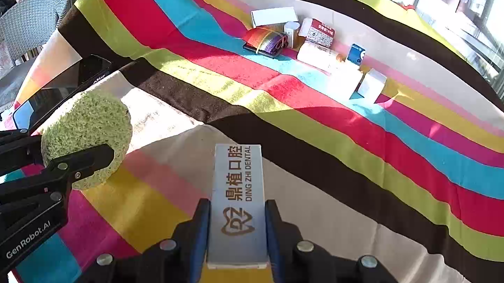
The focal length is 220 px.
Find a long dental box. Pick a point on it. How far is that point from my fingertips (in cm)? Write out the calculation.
Where the fingertips would meet: pixel (241, 210), depth: about 12.9 cm
Long dental box: pixel (238, 200), depth: about 10.9 cm
Forward = object depth - fingertip depth = 10.9 - 12.9 = -2.0 cm
Right of the fingertips: about -0.1 cm
Down from the fingertips: about -1.1 cm
Straight-line distance = sqrt(forward^2 + right^2 + down^2) = sqrt((-2.0)^2 + (-0.1)^2 + (-1.1)^2) = 2.3 cm
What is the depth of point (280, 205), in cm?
19.0
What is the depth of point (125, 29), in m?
0.285
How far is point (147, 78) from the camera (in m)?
0.270
